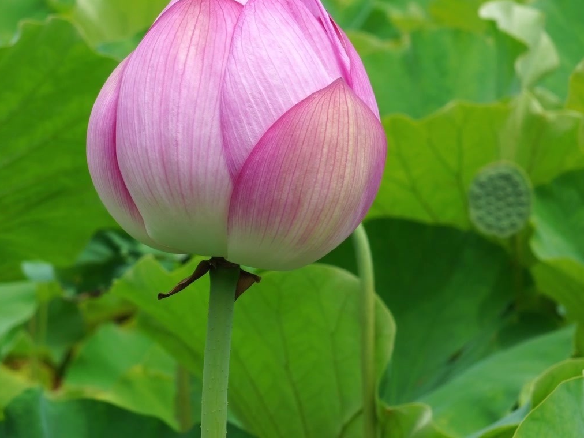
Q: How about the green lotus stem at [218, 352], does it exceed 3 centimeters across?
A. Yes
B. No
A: B
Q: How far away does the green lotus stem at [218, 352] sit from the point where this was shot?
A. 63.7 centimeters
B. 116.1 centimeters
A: A
